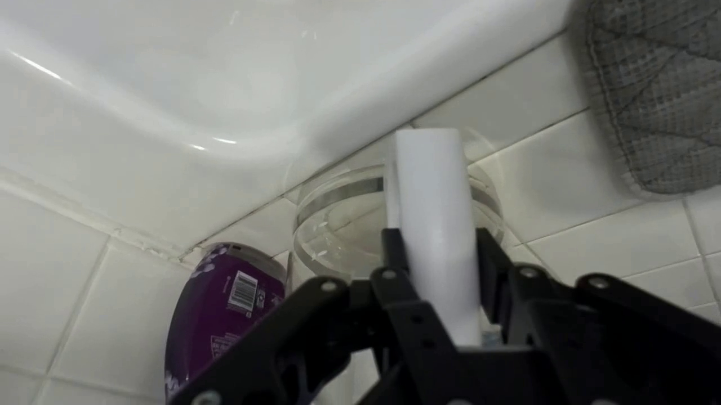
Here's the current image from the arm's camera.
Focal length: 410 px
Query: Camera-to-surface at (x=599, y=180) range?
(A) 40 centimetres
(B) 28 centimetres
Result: (B) 28 centimetres
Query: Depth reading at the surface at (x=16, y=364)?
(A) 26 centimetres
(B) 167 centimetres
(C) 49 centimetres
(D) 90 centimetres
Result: (A) 26 centimetres
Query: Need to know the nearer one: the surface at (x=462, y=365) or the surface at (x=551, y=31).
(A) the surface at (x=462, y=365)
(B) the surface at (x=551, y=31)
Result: (A) the surface at (x=462, y=365)
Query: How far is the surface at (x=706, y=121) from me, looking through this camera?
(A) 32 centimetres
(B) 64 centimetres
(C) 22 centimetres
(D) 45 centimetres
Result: (C) 22 centimetres
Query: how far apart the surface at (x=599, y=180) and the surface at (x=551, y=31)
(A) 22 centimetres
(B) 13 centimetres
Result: (B) 13 centimetres
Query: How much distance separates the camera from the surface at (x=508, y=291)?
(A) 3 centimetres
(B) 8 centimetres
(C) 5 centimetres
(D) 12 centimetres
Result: (D) 12 centimetres
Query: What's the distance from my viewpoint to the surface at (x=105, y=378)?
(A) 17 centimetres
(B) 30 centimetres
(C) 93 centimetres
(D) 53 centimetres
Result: (B) 30 centimetres
